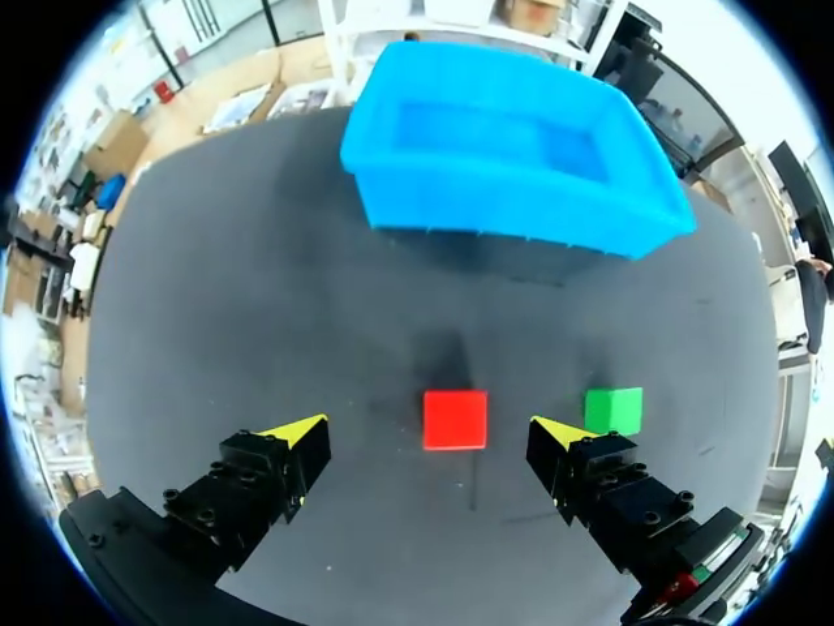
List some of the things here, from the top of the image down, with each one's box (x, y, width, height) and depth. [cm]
- blue plastic bin: [340, 42, 356, 216], 19.5 cm
- green cube: [584, 387, 58, 50], 13.3 cm
- red cube: [424, 390, 63, 61], 12.4 cm

